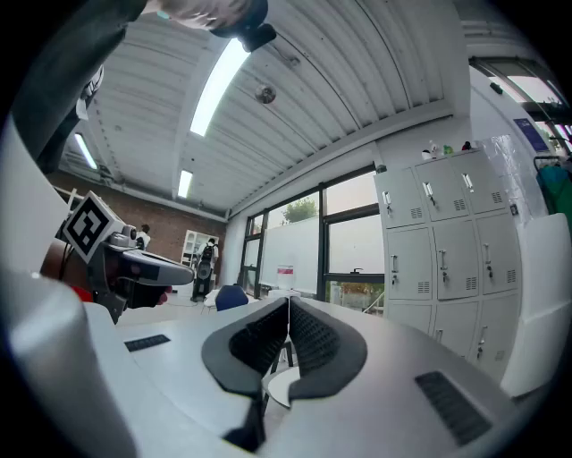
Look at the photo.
Between the spot at 255,263 and the spot at 332,193, which is at greater depth? Format: JSON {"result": "spot at 255,263"}
Hey, which is nearer the camera, the spot at 349,236 or the spot at 183,308? Format: JSON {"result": "spot at 349,236"}
From where this photo was taken, how far away is the spot at 398,159 in metres? Roughly is fine. Format: JSON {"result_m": 1.2}
What's the depth to the spot at 295,146 in metres? Roughly is fine. Format: JSON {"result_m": 2.0}
How far is the spot at 383,148 from me, looking through this camera in metres? Roughly is fine. Format: JSON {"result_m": 1.4}
